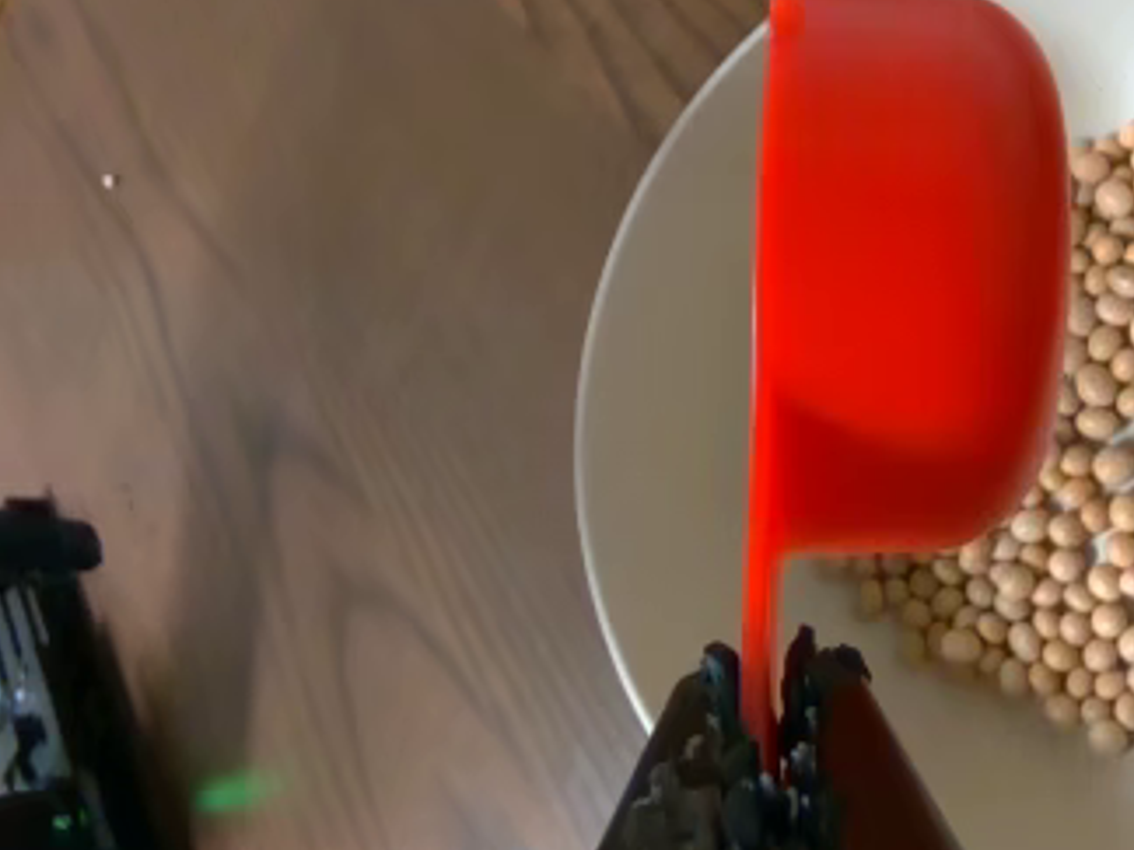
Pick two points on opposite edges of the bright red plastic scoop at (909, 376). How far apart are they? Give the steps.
Actual size ≈ 2.6 cm
Edge pixels: (755, 371), (1056, 382)
Apparent size = √((1056 - 755)² + (382 - 371)²) = 301 px
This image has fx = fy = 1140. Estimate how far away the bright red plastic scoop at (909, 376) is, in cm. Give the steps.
Distance = focal length · actual size / apparent size = 1140 · 2.6 / 301 = 9.8 cm
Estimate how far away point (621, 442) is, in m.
0.23
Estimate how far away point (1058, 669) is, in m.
0.22
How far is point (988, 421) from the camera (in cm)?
9.4
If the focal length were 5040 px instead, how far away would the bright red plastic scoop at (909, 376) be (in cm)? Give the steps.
Distance = focal length · actual size / apparent size = 5040 · 2.6 / 301 = 43.5 cm
